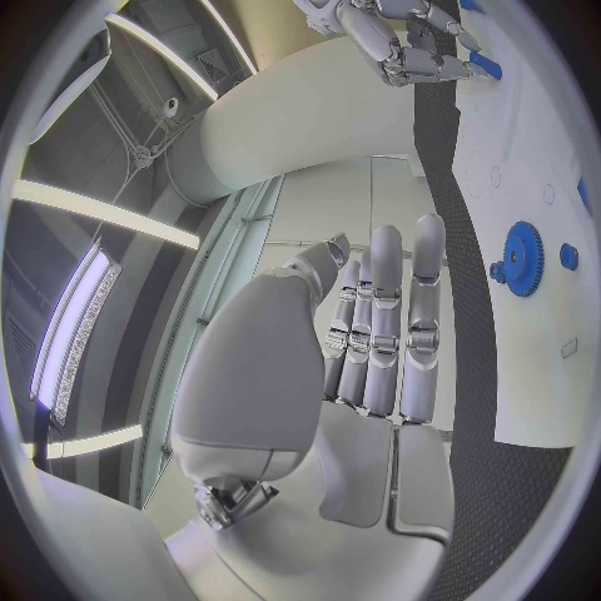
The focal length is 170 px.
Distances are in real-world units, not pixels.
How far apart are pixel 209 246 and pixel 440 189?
72.93 inches

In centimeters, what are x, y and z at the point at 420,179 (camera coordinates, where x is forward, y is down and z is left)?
(109.8, -82.6, -98.7)

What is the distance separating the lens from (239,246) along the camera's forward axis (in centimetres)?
175.9

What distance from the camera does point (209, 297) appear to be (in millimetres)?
1679

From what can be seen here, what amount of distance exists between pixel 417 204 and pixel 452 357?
908 mm

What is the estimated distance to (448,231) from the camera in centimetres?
27.4

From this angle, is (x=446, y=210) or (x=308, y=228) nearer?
(x=446, y=210)

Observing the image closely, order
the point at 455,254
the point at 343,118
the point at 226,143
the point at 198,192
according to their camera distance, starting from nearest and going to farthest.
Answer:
the point at 455,254 → the point at 343,118 → the point at 226,143 → the point at 198,192

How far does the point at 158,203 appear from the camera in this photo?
3.869 feet

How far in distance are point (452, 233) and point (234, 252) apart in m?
1.864

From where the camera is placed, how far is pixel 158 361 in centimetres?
129.7

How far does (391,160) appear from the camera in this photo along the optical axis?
1.245 m

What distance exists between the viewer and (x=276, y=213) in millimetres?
1449

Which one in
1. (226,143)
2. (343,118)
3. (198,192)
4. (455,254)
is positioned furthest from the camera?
(198,192)

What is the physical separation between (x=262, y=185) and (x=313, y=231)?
119.4 centimetres

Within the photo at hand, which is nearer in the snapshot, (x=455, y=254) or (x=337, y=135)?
(x=455, y=254)

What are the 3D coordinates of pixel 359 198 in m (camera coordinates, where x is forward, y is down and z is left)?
(1.216, -0.657, -0.449)

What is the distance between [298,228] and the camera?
1.306 m

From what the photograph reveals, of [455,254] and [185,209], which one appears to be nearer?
[455,254]

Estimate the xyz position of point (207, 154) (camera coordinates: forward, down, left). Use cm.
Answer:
(105.8, -95.7, 78.2)

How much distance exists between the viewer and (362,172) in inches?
50.97

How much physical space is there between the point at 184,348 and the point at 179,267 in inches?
27.30

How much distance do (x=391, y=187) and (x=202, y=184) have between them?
5.475 feet
